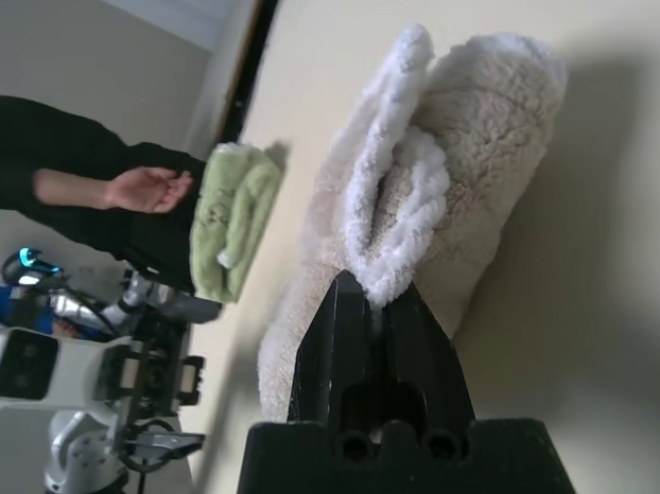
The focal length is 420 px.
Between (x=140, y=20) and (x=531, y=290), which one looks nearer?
(x=531, y=290)

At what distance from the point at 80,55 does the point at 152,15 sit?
0.356 meters

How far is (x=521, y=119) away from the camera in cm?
11.4

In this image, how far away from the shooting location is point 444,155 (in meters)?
0.112

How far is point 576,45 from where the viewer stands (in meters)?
0.151

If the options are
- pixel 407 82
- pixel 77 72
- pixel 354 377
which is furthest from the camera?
pixel 77 72

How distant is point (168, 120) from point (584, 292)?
2.014m

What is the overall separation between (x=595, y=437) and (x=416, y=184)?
82mm

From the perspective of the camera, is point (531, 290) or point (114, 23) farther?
point (114, 23)

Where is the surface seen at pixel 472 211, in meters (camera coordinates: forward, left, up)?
(0.116, -0.040, 0.010)

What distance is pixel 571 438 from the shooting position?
0.379ft

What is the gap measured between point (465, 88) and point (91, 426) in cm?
40.9

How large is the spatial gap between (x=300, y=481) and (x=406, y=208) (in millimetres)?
68

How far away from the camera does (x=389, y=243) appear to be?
0.106 meters

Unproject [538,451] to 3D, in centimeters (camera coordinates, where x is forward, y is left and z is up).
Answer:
(6.3, -3.2, -3.1)

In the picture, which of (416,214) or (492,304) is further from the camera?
(492,304)

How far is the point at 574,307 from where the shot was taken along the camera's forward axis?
0.409 ft

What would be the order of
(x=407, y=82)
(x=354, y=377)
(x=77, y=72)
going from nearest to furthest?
(x=354, y=377) → (x=407, y=82) → (x=77, y=72)

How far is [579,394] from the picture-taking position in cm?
11.7

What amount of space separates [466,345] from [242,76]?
42.71 inches

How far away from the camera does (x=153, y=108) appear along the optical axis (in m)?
1.853

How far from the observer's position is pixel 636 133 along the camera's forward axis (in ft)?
0.405

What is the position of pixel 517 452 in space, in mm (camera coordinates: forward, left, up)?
(63, -28, -31)
